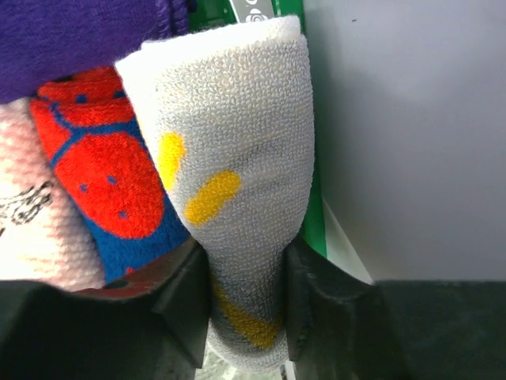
the towel at (x=220, y=96) L-R distance from jaws: Left by 0.005 m
